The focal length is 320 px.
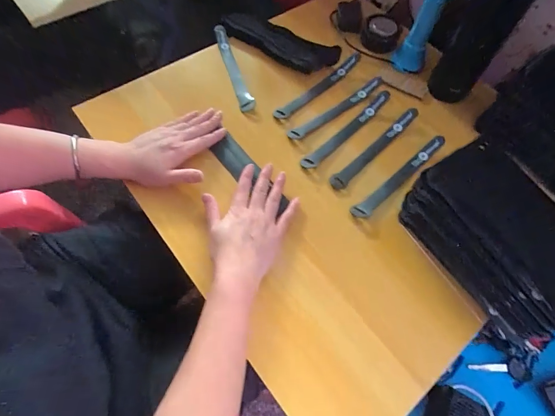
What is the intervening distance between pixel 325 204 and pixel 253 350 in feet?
0.681

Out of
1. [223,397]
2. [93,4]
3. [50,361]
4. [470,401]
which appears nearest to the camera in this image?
[50,361]

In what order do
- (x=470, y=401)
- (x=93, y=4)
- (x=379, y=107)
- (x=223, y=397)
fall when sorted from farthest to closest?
1. (x=93, y=4)
2. (x=379, y=107)
3. (x=470, y=401)
4. (x=223, y=397)

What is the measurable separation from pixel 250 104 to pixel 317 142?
0.418 ft

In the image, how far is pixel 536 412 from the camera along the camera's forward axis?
1.397ft

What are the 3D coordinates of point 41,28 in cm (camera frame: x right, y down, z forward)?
(-56.6, -43.0, 77.3)

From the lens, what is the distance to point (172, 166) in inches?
17.25

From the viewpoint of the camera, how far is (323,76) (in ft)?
1.917

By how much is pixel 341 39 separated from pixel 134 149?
472 mm

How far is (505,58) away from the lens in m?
0.587

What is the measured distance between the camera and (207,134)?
47.0 cm

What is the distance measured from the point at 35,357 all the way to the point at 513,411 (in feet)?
1.816

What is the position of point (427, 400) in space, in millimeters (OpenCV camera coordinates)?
(196, 253, 412)

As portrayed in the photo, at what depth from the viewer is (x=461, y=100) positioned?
56.5 centimetres

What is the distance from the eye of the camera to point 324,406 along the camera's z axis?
0.329 meters

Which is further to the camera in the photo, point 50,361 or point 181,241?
point 181,241

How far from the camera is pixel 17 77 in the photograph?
824 millimetres

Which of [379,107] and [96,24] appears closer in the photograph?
[379,107]

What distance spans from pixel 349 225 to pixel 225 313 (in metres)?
0.204

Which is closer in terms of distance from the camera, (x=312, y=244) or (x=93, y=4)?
(x=312, y=244)

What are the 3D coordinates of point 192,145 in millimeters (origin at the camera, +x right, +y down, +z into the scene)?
(-122, -89, 457)

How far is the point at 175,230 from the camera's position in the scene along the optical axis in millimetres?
435

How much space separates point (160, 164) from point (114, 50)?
587mm
